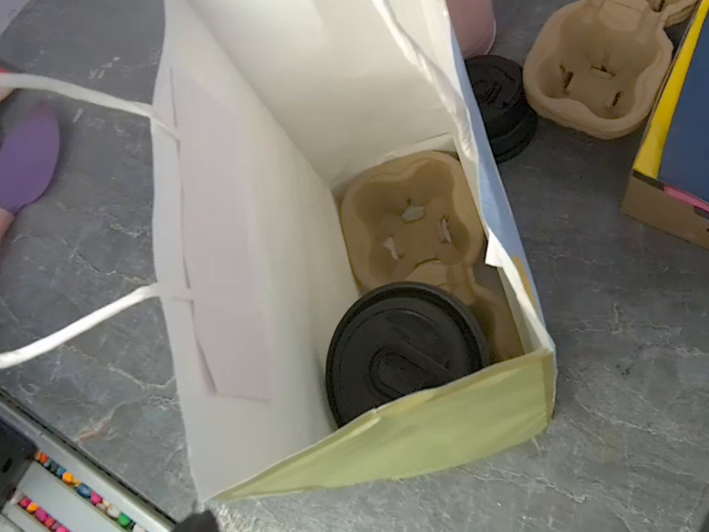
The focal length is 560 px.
Question: Find the distance between the pulp carrier at 408,215 and the pink cup at 470,0.
A. 17.3 cm
B. 8.2 cm
C. 3.9 cm
D. 36.5 cm
Answer: A.

Question: Between point 144,425 and point 659,82, which is further from where the shot was taken?
A. point 144,425
B. point 659,82
Answer: A.

Question: which one closer to camera, point 640,363 or the pulp carrier at 408,215?
A. the pulp carrier at 408,215
B. point 640,363
Answer: B.

